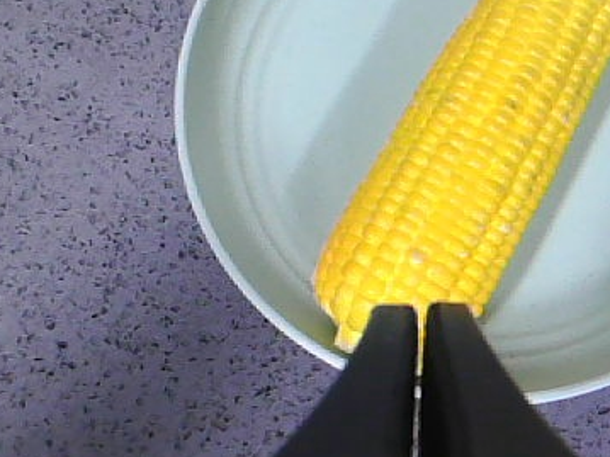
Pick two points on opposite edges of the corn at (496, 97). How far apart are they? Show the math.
True size ≈ 4.4 cm
Edges: (437, 62), (568, 141)
Apparent size = √((568 - 437)² + (141 - 62)²) = 153 px
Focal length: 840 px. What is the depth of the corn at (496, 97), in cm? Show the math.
Depth = focal length × true size / apparent size = 840 × 4.4 / 153 = 24.2 cm
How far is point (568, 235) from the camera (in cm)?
26.3
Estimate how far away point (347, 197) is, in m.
0.271
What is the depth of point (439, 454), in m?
0.091
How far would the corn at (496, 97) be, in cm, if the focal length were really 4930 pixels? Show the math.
Depth = focal length × true size / apparent size = 4930 × 4.4 / 153 = 141.8 cm
